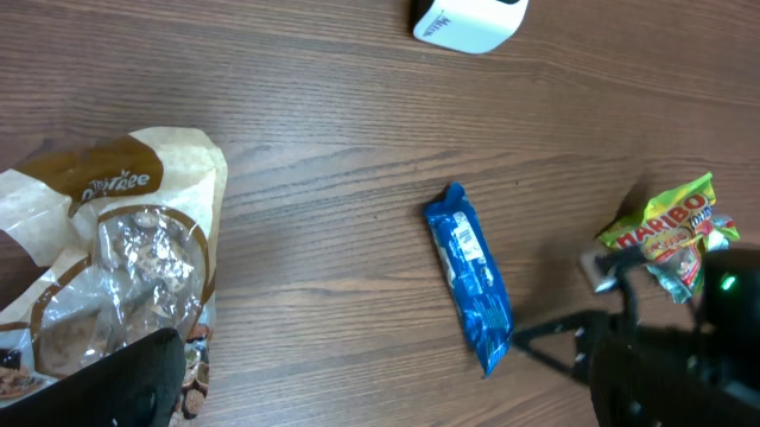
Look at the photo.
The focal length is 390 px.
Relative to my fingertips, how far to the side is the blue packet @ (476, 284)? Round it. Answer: 0.09 meters right
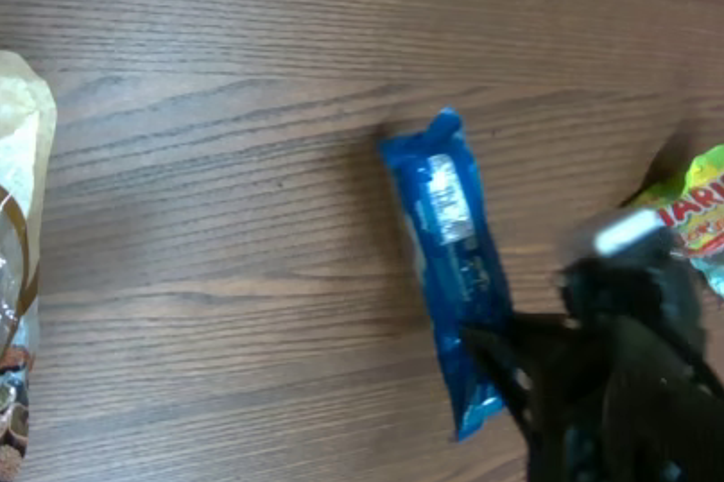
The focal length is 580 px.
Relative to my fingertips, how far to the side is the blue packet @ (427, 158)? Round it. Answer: 0.08 meters right
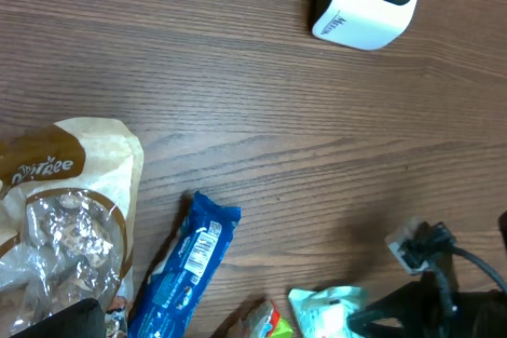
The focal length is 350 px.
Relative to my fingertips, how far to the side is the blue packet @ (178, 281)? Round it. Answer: 0.09 meters left
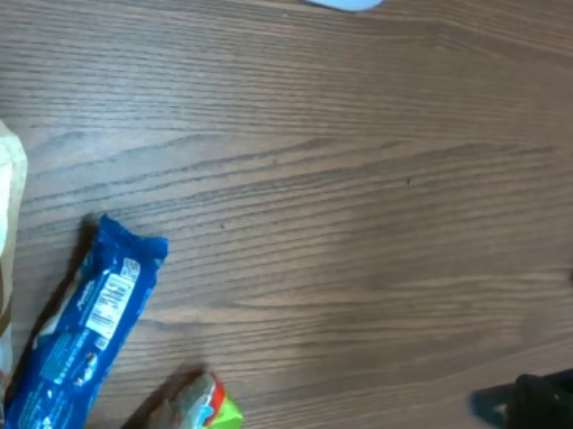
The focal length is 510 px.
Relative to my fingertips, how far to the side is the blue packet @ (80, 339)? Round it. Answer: 0.09 meters left
